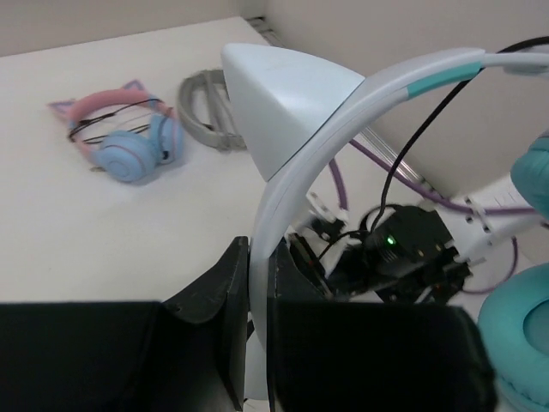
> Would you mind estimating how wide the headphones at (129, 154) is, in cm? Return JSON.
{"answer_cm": 17.8}
